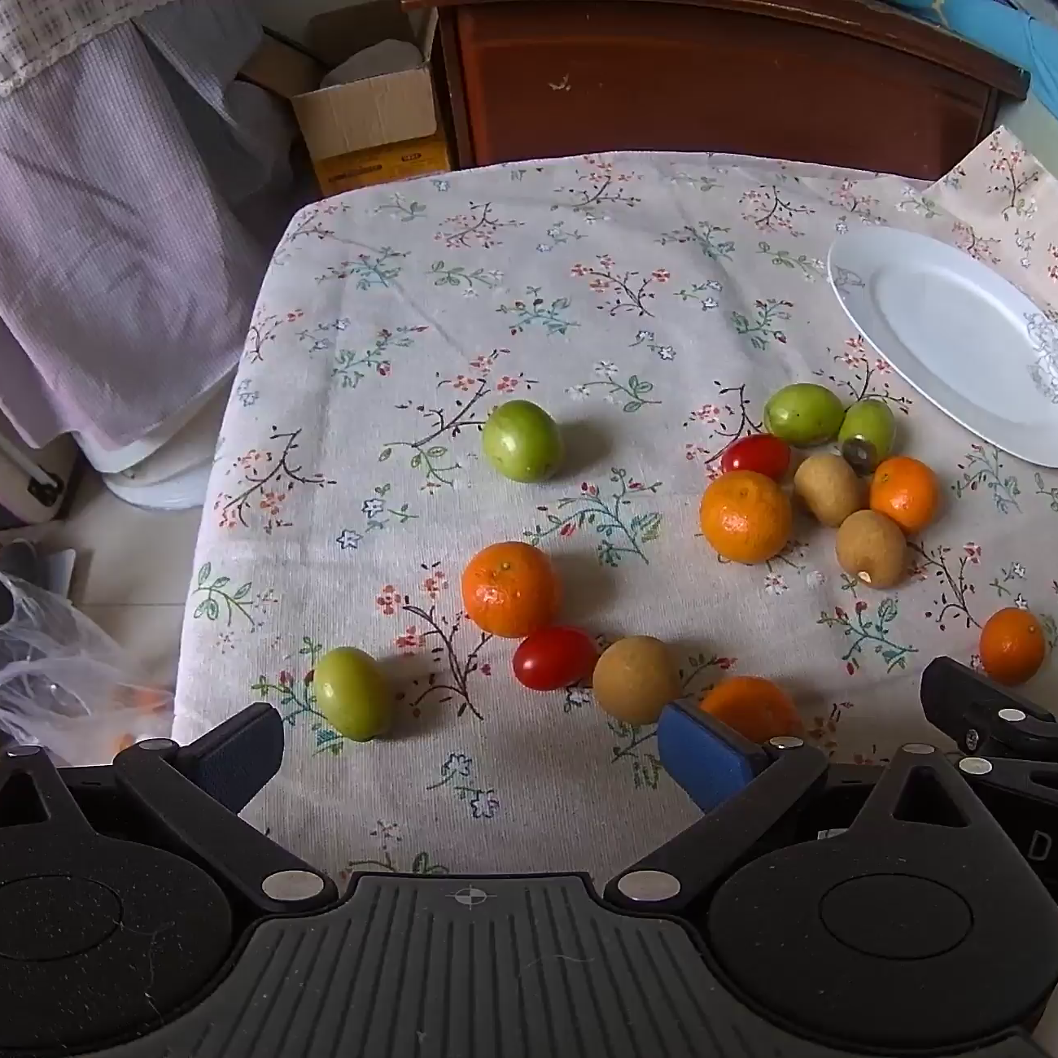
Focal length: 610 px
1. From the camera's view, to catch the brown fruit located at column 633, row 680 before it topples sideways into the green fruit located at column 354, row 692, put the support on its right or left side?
Left.
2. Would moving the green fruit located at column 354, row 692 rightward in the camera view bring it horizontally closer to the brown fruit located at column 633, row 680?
Yes.
